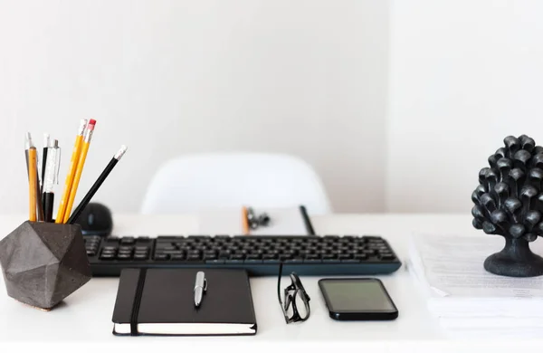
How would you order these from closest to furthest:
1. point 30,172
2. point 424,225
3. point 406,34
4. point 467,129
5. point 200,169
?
point 30,172
point 424,225
point 200,169
point 467,129
point 406,34

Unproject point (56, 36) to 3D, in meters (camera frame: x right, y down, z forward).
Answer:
(-0.70, -0.46, 2.30)

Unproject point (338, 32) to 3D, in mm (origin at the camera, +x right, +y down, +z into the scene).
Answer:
(231, -494, 2420)

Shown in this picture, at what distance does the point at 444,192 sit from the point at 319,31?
0.69 m

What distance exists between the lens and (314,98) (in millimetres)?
2445

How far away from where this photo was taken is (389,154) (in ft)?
8.24

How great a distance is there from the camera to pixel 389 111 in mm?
2498

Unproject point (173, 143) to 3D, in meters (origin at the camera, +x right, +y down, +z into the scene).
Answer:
(-0.33, -0.11, 2.41)

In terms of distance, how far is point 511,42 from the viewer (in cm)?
175

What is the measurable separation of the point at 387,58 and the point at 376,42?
0.23ft

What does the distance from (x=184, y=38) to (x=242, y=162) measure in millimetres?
770

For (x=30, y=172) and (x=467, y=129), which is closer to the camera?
(x=30, y=172)

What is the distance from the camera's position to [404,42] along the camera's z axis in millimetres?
2406

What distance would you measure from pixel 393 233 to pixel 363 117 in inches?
48.0

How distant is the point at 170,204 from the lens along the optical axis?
168 centimetres

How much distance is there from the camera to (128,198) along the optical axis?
2443 millimetres

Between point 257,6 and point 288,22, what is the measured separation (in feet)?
0.38

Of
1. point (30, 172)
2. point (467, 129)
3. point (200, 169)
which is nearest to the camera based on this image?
point (30, 172)

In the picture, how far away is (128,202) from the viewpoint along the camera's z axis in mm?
2445

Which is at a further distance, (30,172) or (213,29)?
(213,29)

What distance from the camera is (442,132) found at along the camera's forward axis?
219 centimetres

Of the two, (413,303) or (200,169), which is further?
(200,169)

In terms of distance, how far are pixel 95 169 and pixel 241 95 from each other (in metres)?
0.55
